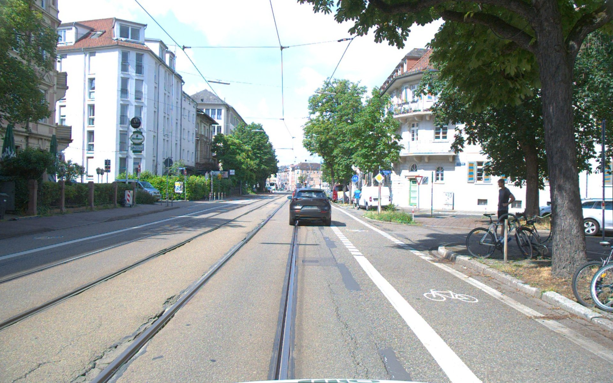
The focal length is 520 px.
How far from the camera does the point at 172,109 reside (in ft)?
223

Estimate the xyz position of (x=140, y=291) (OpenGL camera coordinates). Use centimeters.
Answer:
(-247, -142, -745)

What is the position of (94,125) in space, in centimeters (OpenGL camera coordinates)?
(-2336, 639, -5540)

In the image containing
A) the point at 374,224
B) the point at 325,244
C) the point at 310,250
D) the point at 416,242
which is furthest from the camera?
the point at 374,224

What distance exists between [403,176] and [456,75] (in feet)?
109

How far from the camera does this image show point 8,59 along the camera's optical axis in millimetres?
16409

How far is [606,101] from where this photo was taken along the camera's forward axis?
2203cm

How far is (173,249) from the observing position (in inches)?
502

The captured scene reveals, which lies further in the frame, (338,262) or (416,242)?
(416,242)

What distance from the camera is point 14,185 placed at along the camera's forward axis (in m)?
21.7

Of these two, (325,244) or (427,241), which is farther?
(427,241)

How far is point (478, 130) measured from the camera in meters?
25.1

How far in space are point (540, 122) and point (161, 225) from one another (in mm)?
17109

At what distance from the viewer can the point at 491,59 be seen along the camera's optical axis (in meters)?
11.7

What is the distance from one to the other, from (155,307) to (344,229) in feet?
47.8

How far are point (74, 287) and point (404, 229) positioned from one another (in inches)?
613

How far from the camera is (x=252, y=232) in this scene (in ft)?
59.1

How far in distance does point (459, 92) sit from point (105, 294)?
1048 cm

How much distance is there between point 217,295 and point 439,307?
10.3ft

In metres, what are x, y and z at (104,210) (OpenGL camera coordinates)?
(-11.49, -1.17, -28.64)

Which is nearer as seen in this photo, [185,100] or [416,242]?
[416,242]

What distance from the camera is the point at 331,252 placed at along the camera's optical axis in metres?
12.5

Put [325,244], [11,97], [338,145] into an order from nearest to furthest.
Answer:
[325,244]
[11,97]
[338,145]
